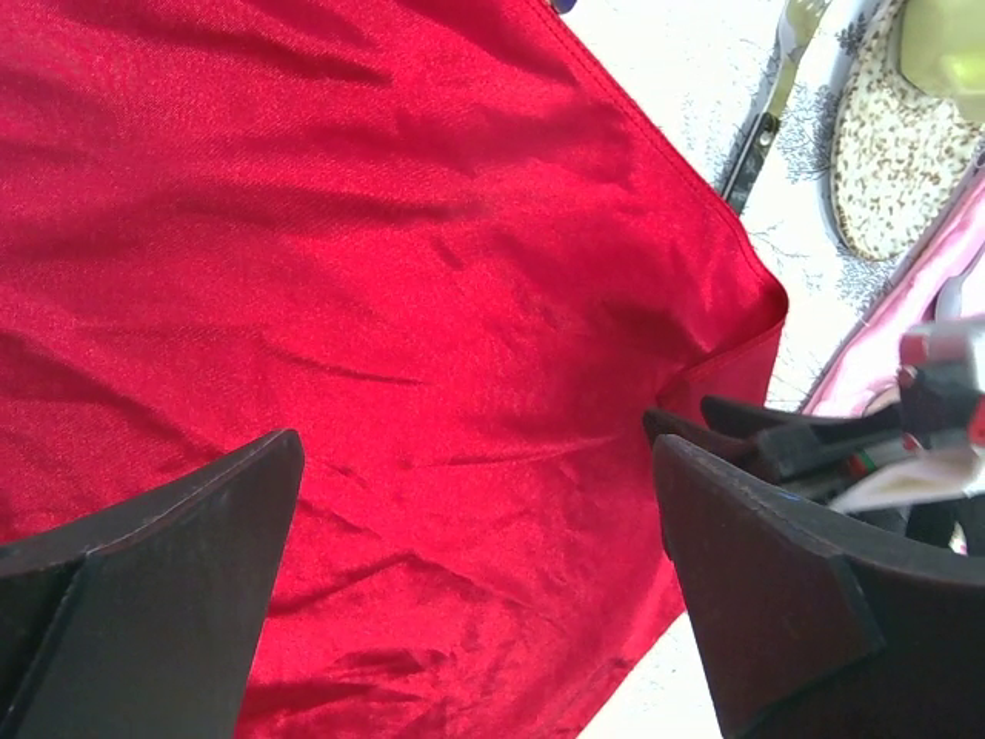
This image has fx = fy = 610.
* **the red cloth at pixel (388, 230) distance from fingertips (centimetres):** 14.1
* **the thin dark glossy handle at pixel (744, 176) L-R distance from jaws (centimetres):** right by 13.5
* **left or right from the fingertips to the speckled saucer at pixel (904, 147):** right
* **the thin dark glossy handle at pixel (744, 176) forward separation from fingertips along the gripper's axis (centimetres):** 19.3
